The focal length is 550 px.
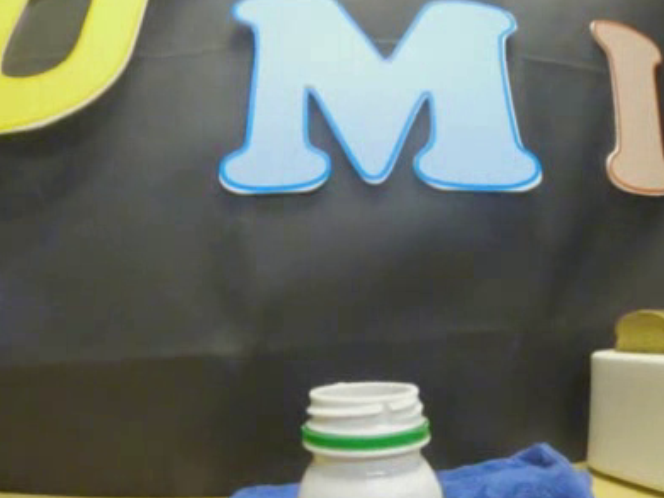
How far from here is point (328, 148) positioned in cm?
60.2

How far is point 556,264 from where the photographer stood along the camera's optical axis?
619 mm

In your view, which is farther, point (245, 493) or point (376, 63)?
point (376, 63)

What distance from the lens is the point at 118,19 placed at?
595 mm

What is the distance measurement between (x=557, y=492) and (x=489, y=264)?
0.29 meters

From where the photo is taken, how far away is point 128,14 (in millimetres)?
598

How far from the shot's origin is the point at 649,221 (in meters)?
0.66

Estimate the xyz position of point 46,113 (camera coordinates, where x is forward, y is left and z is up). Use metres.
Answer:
(0.572, 0.339, 0.193)

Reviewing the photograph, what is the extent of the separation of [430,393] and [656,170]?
0.49 meters

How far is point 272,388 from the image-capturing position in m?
0.57

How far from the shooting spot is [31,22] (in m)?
0.59

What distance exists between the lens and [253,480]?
554 millimetres

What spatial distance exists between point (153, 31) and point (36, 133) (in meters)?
0.19

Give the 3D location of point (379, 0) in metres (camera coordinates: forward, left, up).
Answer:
(0.651, -0.049, 0.371)

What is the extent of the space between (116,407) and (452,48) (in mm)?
618

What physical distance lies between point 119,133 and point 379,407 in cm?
53.9

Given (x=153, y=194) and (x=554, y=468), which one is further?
(x=153, y=194)

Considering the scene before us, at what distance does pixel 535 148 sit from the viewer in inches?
25.39

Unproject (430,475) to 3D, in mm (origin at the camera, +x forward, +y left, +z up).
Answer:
(153, -29, -78)

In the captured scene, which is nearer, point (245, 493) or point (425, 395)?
point (245, 493)

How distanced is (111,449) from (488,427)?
1.430 feet
